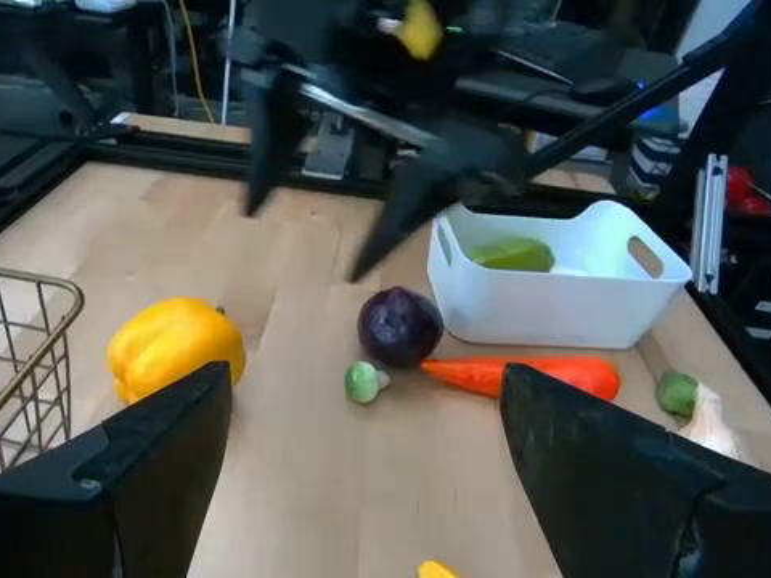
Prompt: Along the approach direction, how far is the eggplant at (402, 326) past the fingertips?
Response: 10.5 inches

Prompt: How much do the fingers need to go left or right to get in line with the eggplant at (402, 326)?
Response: 1.9 inches to the right

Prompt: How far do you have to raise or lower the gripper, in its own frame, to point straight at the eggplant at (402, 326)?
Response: 4.1 inches down

